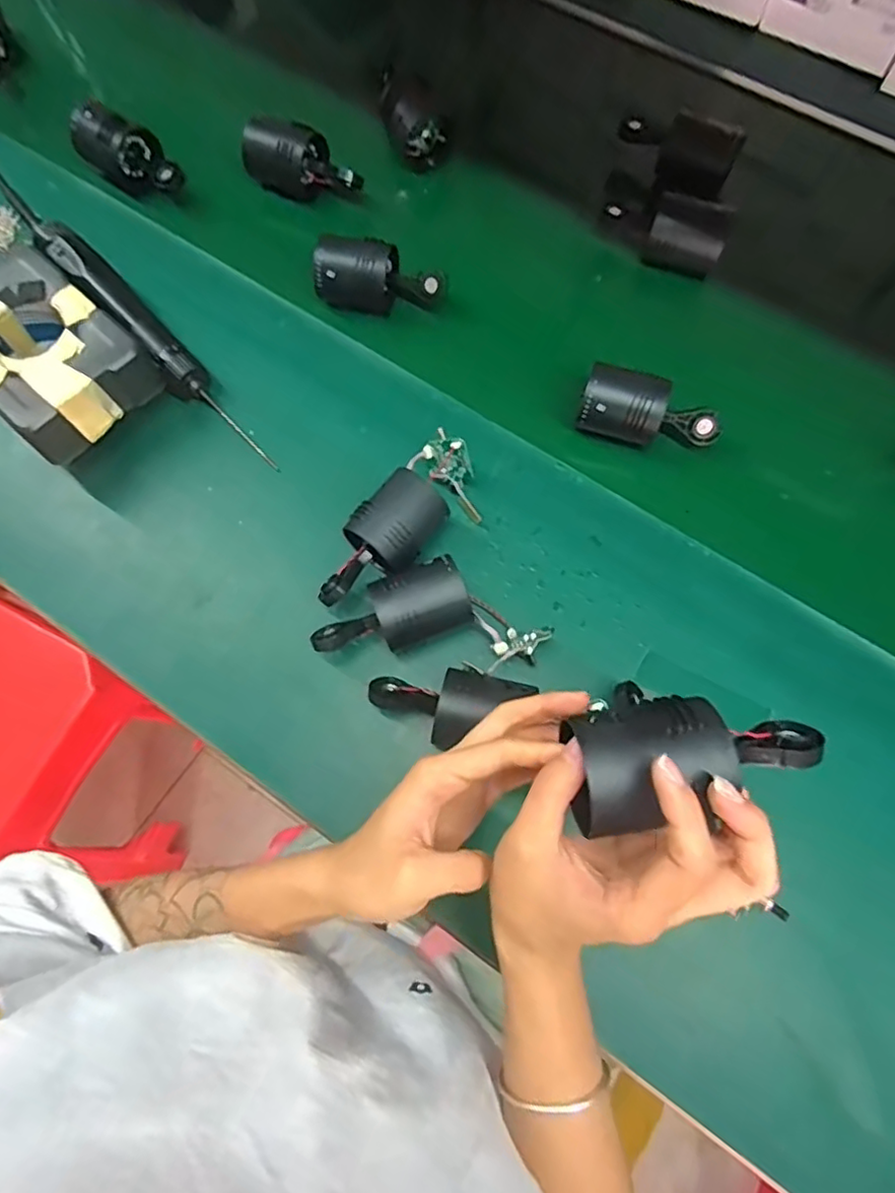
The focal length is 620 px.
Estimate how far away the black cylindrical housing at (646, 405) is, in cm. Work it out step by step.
Edges: (581, 396), (720, 431)
Actual size: about 11.8 cm
Size in the image = sqrt((720 - 581)^2 + (431 - 396)^2) = 143 px
Distance = focal length * actual size / size in the image = 620 * 11.8 / 143 = 51.2 cm
